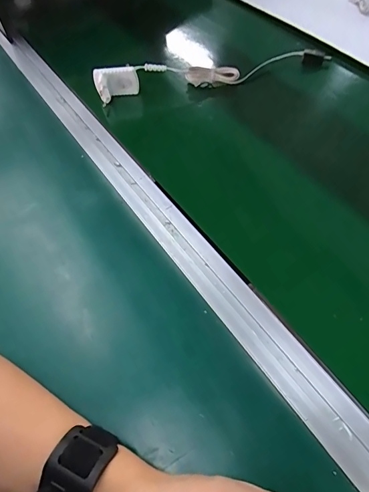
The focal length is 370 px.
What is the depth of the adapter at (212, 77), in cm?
54.3
